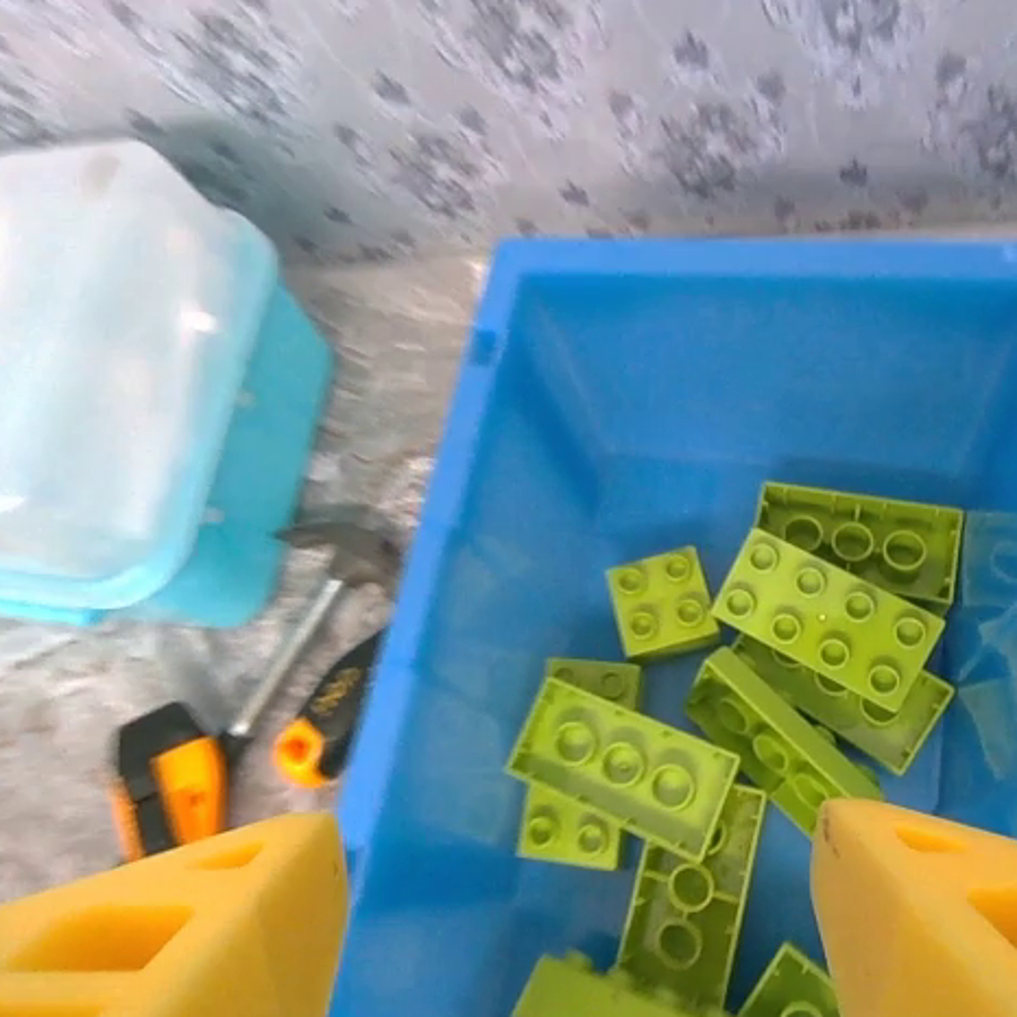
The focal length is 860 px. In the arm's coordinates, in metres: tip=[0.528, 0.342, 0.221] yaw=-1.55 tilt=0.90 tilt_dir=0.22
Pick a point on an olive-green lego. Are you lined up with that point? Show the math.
Olive-green lego: at (679, 941)
Where the gripper would land if lowered vertically: (726, 889)
Error right in the picture ≈ -0.015 m
Error up in the picture ≈ -0.014 m
Picture right, in the arm's axes = (cos(yaw), sin(yaw)) = (cos(-1.55), sin(-1.55)) = (0.021, -1.000)
Picture up, in the arm's axes = (-sin(yaw), cos(yaw)) = (1.000, 0.021)
Move = error right × picture right + error up × picture up = -0.015 × (0.021, -1.000) + (-0.014) × (1.000, 0.021) = (-0.014, 0.015) m
Goal = tip + move = (0.528, 0.342) + (-0.014, 0.015) = (0.514, 0.357) m
Length of the move = √((-0.014)² + 0.015²) = 0.021 m
Lined up (within 0.02 m)? 0.021 ≥ 0.02, so no
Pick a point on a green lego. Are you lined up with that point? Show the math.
Green lego: at (791, 599)
Where the gripper would land if lowered vertically: (726, 889)
Error right in the picture ≈ 0.028 m
Error up in the picture ≈ 0.082 m
Picture right, in the arm's axes = (cos(yaw), sin(yaw)) = (cos(-1.55), sin(-1.55)) = (0.021, -1.000)
Picture up, in the arm's axes = (-sin(yaw), cos(yaw)) = (1.000, 0.021)
Move = error right × picture right + error up × picture up = 0.028 × (0.021, -1.000) + 0.082 × (1.000, 0.021) = (0.083, -0.026) m
Goal = tip + move = (0.528, 0.342) + (0.083, -0.026) = (0.611, 0.316) m
Length of the move = √(0.083² + (-0.026)²) = 0.087 m
Lined up (within 0.02 m)? 0.087 ≥ 0.02, so no
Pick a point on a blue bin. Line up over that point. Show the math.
Blue bin: at (644, 378)
Where the gripper would land if lowered vertically: (726, 889)
Error right in the picture ≈ -0.009 m
Error up in the picture ≈ 0.149 m
Picture right, in the arm's axes = (cos(yaw), sin(yaw)) = (cos(-1.55), sin(-1.55)) = (0.021, -1.000)
Picture up, in the arm's axes = (-sin(yaw), cos(yaw)) = (1.000, 0.021)
Move = error right × picture right + error up × picture up = -0.009 × (0.021, -1.000) + 0.149 × (1.000, 0.021) = (0.149, 0.012) m
Goal = tip + move = (0.528, 0.342) + (0.149, 0.012) = (0.677, 0.354) m
Length of the move = √(0.149² + 0.012²) = 0.149 m
Lined up before the move (within 0.02 m)? 0.149 ≥ 0.02, so no
